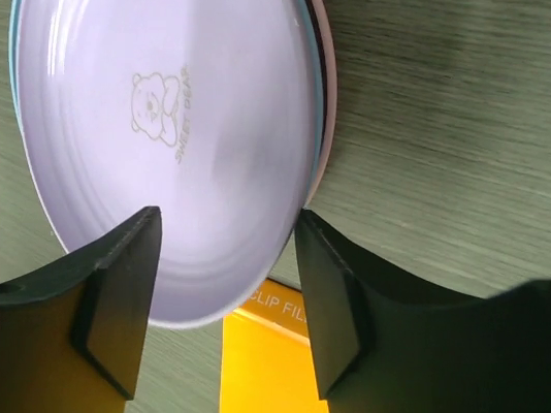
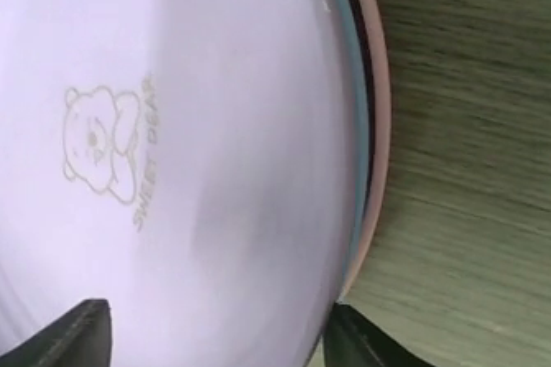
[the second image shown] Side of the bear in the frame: left.
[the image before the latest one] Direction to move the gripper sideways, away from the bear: right.
